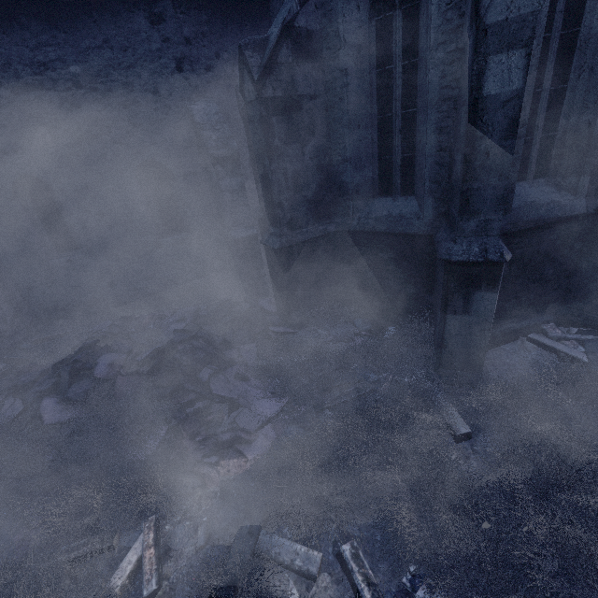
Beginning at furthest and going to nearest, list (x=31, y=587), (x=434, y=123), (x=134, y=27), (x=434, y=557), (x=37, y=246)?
(x=37, y=246) > (x=134, y=27) > (x=434, y=123) > (x=31, y=587) > (x=434, y=557)

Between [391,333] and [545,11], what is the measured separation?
4.89m

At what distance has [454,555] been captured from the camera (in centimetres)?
282

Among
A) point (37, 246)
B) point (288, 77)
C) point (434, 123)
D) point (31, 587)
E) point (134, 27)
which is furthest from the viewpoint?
point (37, 246)

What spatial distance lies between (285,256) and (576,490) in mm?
4935

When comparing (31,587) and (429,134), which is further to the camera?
(429,134)

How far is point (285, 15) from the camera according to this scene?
4.45m

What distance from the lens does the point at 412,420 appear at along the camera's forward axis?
425cm

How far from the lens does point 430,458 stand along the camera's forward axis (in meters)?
3.67

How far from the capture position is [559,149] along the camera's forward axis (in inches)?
189

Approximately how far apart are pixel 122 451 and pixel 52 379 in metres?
2.88

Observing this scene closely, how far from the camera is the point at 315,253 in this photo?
605cm

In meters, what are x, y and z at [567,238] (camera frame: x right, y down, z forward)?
(4.58, -1.03, 5.10)

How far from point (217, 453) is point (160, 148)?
699 cm

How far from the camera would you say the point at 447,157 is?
14.4 ft

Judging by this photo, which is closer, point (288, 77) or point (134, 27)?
point (288, 77)

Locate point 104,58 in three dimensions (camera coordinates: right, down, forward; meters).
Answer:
(-4.20, -5.19, 6.45)

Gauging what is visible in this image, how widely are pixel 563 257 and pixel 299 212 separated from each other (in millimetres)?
4780

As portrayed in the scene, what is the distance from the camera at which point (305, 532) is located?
3.39 metres

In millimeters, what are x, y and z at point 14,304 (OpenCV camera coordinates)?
(-7642, 138, 8031)

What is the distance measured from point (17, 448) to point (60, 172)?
6137mm

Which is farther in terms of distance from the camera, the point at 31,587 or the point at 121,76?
the point at 121,76

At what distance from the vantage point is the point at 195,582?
3.12m
